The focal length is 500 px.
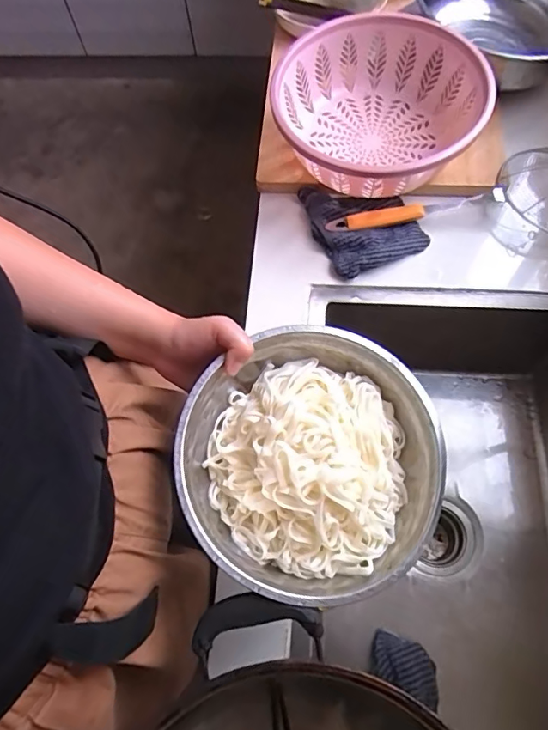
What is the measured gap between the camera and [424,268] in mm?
695

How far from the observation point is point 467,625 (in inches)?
27.08

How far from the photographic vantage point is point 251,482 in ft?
1.36

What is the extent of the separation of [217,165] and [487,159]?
120.7 centimetres

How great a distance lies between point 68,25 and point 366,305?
6.815 feet

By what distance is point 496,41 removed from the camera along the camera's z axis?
2.887ft

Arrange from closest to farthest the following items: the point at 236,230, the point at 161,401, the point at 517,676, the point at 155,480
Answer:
the point at 155,480 → the point at 161,401 → the point at 517,676 → the point at 236,230

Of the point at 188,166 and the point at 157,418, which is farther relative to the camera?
the point at 188,166

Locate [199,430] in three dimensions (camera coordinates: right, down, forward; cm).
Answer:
(-6.5, 5.8, 43.5)

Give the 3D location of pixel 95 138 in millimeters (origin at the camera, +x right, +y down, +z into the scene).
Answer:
(-726, -922, 2016)

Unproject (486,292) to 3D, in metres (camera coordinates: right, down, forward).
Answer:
(0.292, -0.100, 0.680)

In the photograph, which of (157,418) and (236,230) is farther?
(236,230)

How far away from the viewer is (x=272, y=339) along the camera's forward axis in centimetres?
45.1

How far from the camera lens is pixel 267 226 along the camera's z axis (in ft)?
2.46

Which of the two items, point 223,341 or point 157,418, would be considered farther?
point 157,418

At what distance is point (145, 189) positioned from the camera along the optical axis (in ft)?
6.21

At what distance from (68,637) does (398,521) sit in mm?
270

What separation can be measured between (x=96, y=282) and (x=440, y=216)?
20.13 inches

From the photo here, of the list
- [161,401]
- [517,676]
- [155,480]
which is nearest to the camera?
[155,480]

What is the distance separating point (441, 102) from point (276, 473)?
2.207 ft

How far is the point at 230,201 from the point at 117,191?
0.51m

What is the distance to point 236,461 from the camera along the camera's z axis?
42.3cm

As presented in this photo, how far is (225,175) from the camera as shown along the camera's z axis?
174.4cm
